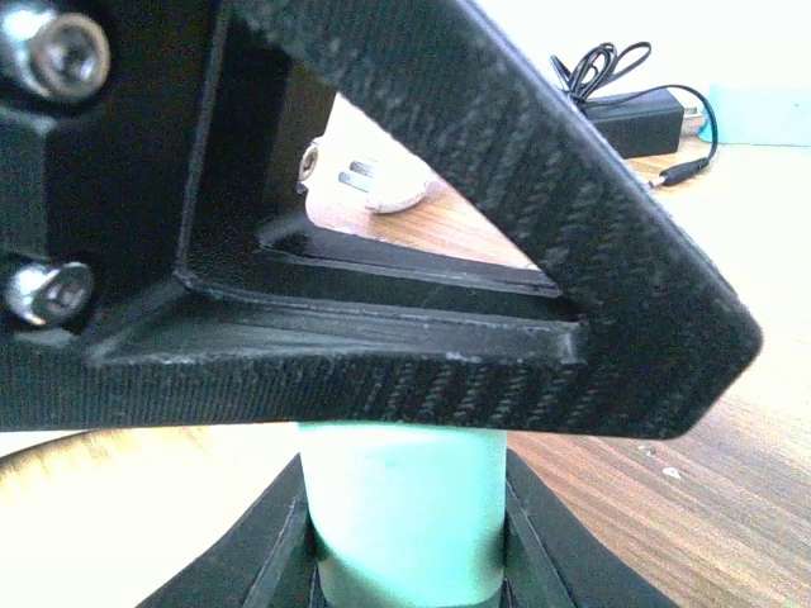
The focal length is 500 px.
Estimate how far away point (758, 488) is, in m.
0.13
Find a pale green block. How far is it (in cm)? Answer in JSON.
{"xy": [407, 499], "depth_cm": 6.3}
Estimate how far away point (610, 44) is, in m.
0.26
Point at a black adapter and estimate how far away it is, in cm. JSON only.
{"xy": [640, 126], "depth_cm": 26.2}
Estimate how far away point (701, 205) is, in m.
0.23
